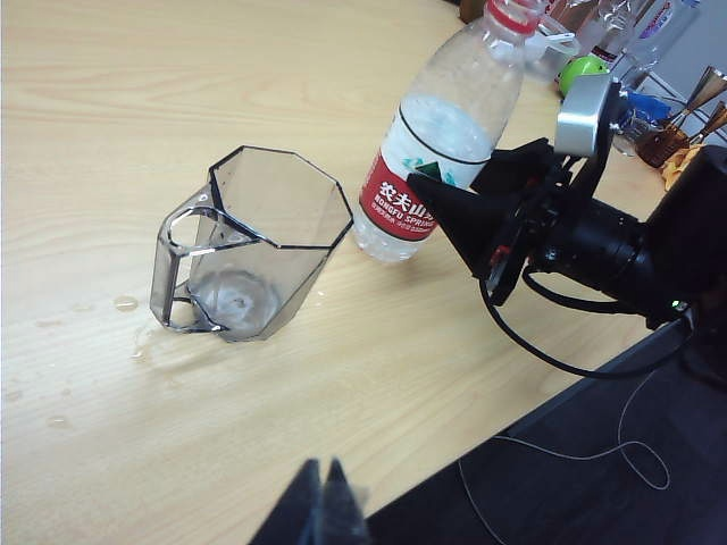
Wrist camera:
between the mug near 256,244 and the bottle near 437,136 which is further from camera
I'd go with the bottle.
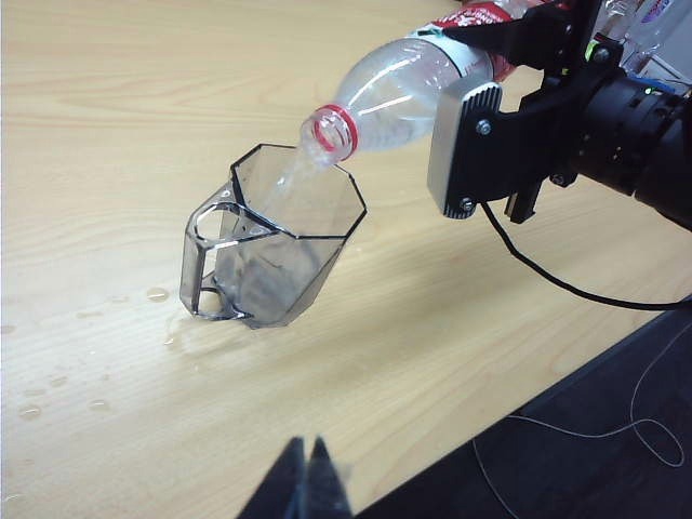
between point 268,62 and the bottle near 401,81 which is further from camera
I'd go with point 268,62.
